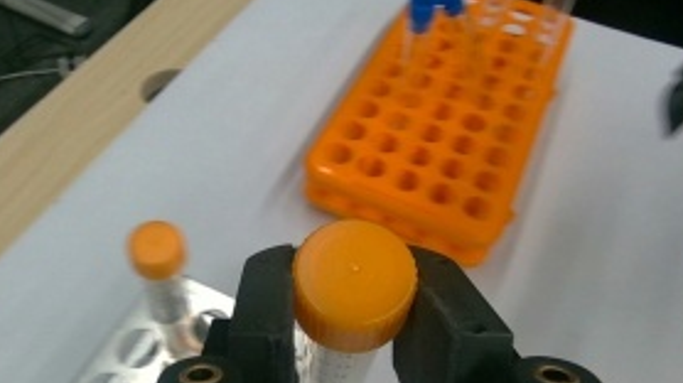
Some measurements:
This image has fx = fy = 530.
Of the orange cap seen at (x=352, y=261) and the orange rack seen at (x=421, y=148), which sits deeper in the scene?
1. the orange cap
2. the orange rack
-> 2.
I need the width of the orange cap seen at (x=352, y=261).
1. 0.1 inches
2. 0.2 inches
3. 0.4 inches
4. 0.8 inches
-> 4.
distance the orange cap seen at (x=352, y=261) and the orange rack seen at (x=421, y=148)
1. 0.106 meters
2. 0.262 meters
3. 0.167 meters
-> 2.
